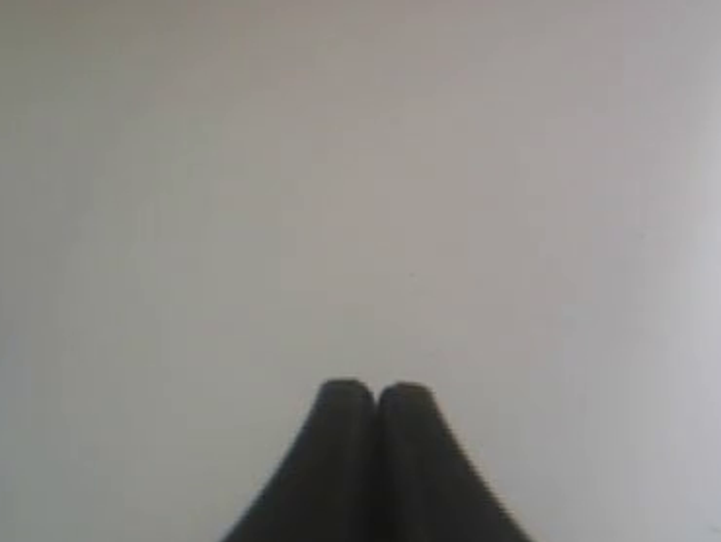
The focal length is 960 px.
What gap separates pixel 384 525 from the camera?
99 mm

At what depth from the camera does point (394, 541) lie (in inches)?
3.63

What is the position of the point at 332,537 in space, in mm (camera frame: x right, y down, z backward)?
(-2, 22, -83)

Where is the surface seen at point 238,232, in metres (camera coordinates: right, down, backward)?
(-0.053, -0.017, -0.419)

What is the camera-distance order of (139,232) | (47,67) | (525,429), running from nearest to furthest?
(525,429)
(139,232)
(47,67)

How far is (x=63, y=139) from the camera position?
0.47m

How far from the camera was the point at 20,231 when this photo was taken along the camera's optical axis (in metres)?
0.41

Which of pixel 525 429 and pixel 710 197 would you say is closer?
pixel 525 429

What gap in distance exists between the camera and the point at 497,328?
0.38m

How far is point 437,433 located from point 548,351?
10.73 inches

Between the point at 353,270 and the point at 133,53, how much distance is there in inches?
9.28

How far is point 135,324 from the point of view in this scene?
0.37m

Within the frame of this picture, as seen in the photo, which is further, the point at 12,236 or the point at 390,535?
the point at 12,236

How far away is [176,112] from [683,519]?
1.048ft

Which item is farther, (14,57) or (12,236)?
(14,57)

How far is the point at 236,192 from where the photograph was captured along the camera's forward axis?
445 mm

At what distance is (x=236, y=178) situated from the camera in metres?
0.45

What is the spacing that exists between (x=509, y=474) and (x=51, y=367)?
0.546 feet

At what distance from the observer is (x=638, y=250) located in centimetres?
41.9

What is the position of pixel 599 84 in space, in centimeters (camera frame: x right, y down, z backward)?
(13.6, -10.6, -54.1)

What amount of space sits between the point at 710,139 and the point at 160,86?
0.966ft

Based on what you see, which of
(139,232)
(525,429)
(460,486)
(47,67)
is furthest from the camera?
(47,67)

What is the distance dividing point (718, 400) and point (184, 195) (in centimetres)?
24.2
